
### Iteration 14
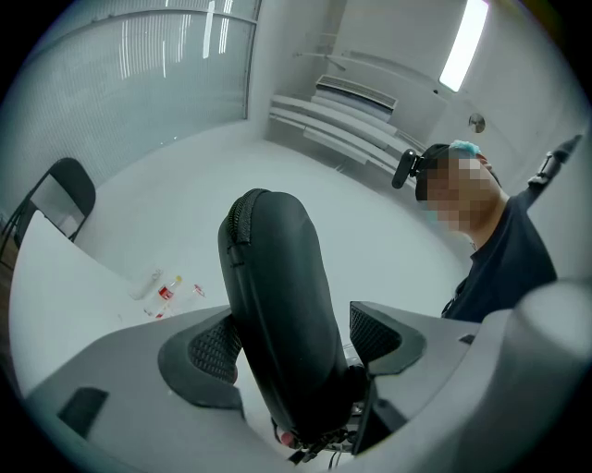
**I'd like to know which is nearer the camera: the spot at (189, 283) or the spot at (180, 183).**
the spot at (189, 283)

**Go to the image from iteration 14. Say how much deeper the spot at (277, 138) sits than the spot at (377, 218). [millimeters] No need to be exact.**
672mm


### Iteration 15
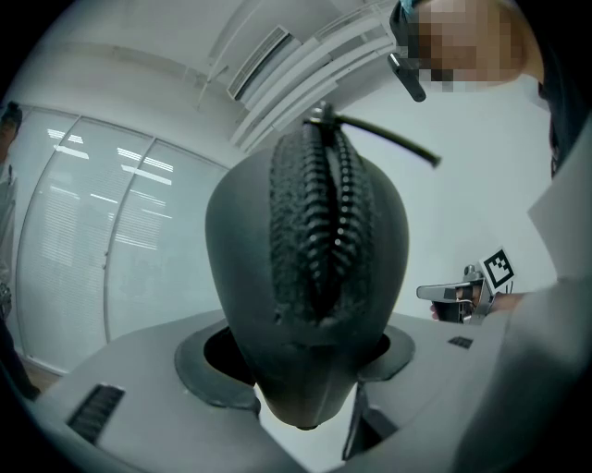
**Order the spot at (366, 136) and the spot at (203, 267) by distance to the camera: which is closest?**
the spot at (366, 136)

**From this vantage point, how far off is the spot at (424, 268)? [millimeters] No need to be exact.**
486mm

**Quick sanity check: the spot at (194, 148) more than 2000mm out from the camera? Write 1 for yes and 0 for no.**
0

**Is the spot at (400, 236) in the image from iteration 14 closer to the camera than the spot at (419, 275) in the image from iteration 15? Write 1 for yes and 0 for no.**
0

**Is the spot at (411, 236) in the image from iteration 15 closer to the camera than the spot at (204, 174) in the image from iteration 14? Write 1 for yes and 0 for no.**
1

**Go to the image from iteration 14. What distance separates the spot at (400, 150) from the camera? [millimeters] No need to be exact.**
1075mm

